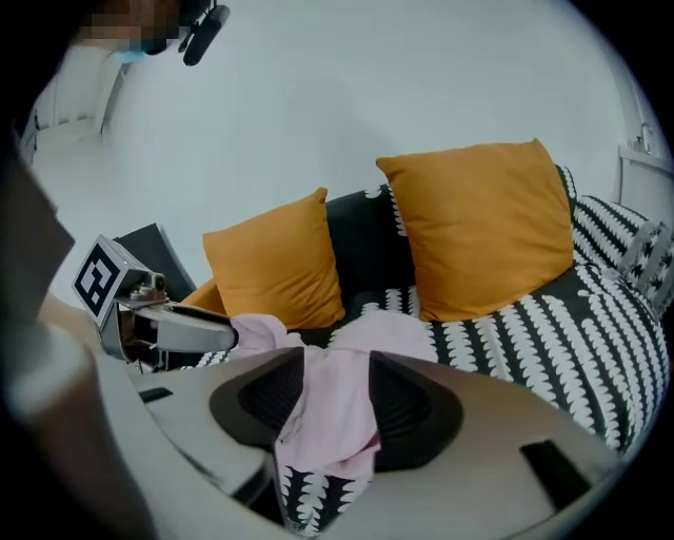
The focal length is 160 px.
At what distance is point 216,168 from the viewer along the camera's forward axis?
1.642 ft

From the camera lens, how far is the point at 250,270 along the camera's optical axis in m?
0.372

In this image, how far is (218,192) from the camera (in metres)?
0.547

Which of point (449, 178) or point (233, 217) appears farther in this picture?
point (233, 217)

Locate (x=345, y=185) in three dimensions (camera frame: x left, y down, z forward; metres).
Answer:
(-0.024, -0.249, 0.442)

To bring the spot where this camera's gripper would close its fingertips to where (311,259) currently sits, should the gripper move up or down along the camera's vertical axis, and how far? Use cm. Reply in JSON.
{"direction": "up", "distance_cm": 7.2}

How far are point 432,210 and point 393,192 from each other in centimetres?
9.0

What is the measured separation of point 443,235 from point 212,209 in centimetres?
85.5

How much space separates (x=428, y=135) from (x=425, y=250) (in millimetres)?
341

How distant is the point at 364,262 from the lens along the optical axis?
0.440m

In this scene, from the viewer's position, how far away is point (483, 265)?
0.709ft

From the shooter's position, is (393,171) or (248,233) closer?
(393,171)

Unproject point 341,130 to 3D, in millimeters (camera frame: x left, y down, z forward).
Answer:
(-11, -394, 369)

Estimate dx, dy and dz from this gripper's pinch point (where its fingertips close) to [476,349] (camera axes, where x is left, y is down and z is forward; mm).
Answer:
(-237, 81, 91)

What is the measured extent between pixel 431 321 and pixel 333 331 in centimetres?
21.6

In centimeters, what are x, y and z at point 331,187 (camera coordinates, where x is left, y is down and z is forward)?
(2.0, -24.9, 45.5)

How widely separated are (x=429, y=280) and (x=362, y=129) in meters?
0.429

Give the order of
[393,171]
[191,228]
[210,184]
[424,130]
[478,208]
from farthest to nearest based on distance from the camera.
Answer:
[191,228] → [210,184] → [424,130] → [393,171] → [478,208]

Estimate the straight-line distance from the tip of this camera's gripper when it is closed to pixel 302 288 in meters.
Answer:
0.259

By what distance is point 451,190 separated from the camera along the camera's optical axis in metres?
0.215

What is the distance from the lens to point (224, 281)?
423 millimetres

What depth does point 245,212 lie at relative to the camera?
0.562 meters

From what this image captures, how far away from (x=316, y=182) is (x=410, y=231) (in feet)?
1.087

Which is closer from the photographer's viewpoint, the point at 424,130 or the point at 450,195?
the point at 450,195

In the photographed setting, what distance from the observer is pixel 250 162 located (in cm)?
46.9

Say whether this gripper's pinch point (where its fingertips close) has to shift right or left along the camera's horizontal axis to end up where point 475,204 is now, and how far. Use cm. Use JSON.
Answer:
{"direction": "right", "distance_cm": 23.4}

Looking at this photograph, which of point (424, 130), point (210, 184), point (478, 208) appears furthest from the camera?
point (210, 184)
